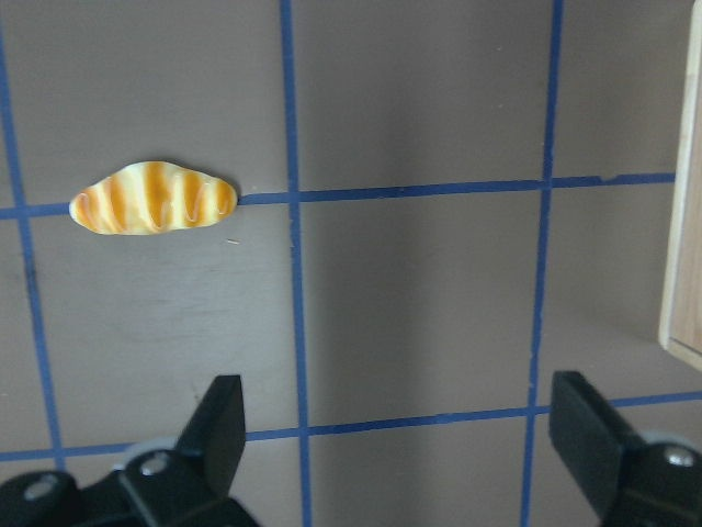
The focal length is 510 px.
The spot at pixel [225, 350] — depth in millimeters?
495 mm
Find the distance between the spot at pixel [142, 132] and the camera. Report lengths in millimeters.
443 mm
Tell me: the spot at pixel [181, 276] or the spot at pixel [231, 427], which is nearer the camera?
the spot at pixel [231, 427]
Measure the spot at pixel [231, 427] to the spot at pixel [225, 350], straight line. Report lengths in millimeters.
380 mm
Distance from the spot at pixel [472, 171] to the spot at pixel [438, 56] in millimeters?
107 mm
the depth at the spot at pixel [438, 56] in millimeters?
453 mm
